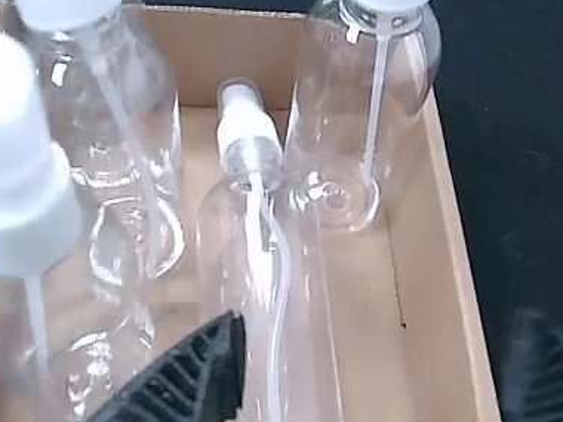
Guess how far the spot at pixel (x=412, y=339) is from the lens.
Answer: About 0.230 meters
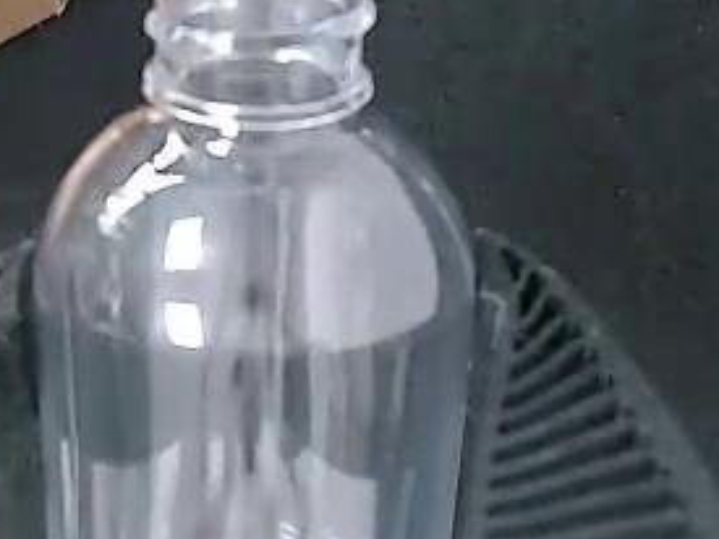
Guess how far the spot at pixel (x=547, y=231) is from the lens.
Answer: About 0.231 meters
